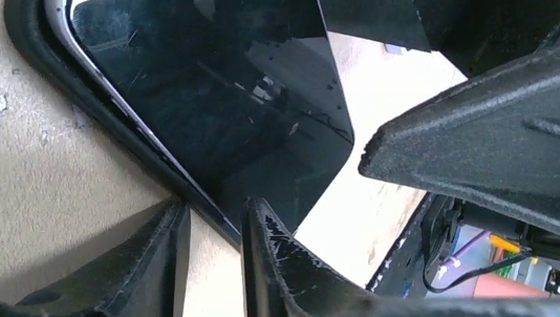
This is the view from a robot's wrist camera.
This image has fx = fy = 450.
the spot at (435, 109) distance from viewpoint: 100 millimetres.
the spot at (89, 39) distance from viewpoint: 91 millimetres.
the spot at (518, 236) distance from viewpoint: 459 millimetres.
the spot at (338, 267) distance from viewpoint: 291 millimetres.
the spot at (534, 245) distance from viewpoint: 444 millimetres.
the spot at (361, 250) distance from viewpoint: 319 millimetres.
